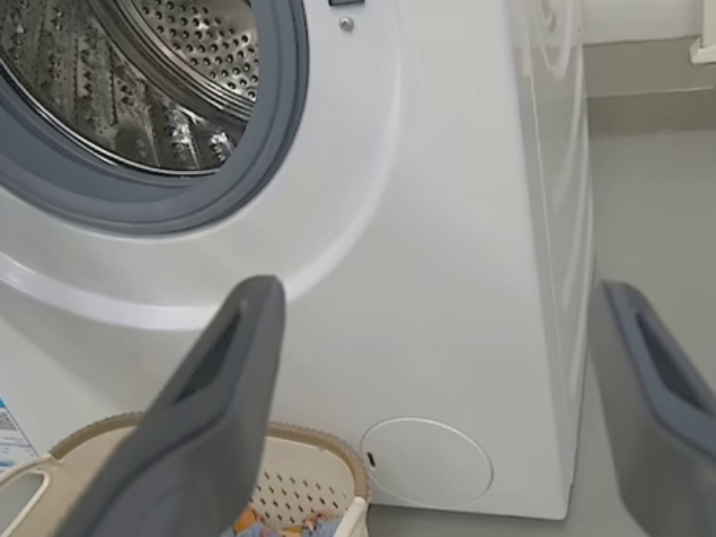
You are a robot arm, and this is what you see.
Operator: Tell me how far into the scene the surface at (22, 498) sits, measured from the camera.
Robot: The camera is 63.5 centimeters from the surface at (22, 498).
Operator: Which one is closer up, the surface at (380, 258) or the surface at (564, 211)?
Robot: The surface at (380, 258) sits closer.
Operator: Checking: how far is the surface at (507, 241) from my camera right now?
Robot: Depth: 48.0 centimeters.
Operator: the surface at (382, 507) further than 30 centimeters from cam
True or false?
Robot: true
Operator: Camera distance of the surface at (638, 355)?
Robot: It's roughly 9.0 centimeters from the lens.
